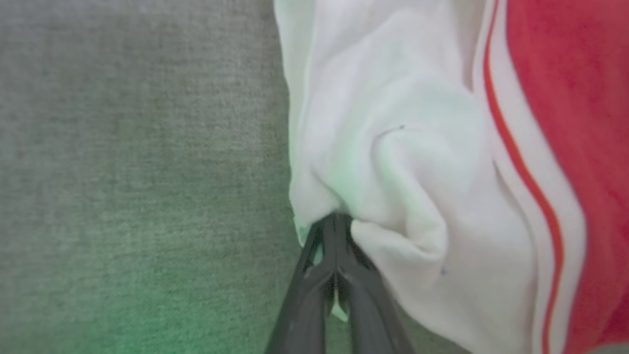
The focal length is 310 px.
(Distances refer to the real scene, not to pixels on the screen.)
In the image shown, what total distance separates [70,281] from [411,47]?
4.59 inches

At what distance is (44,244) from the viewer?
0.277ft

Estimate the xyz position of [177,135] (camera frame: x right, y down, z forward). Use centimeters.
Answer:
(-3.8, -1.2, 8.8)

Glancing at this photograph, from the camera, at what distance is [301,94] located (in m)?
0.09

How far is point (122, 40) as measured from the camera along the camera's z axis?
0.286ft

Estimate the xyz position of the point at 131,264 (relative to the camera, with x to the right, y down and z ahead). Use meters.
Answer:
(-0.050, 0.024, 0.086)

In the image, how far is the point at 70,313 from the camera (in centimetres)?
8.5

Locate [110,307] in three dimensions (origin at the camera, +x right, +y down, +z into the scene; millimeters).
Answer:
(-55, 36, 86)

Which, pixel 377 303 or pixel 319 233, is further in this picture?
pixel 319 233

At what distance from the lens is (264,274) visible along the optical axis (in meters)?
0.09

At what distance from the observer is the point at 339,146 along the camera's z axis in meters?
0.09

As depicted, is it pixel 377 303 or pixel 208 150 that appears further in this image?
pixel 208 150

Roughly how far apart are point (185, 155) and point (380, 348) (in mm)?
69

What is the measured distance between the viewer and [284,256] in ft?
0.29

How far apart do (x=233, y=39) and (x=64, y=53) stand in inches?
1.79

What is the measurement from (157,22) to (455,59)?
90 millimetres

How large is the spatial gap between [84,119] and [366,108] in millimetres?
77

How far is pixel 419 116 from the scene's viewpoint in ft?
0.30

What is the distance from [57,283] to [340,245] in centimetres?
7.7

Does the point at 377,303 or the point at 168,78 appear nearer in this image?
the point at 377,303

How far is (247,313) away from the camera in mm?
89
